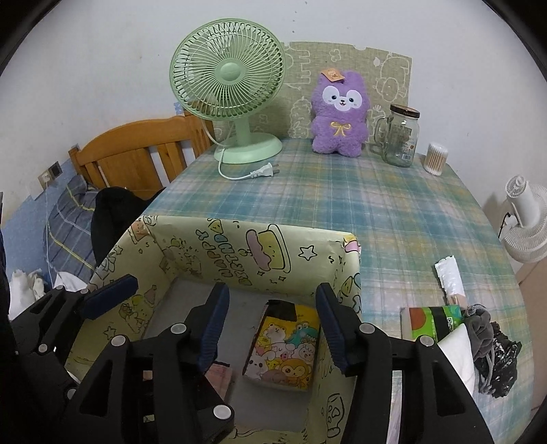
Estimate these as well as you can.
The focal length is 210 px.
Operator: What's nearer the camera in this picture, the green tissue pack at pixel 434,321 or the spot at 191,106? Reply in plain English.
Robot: It's the green tissue pack at pixel 434,321.
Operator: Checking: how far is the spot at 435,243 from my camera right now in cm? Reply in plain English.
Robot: Its depth is about 24.7 cm.
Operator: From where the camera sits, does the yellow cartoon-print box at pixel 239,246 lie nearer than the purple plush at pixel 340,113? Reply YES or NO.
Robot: YES
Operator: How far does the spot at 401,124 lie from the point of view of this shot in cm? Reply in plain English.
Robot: Approximately 35.1 cm.
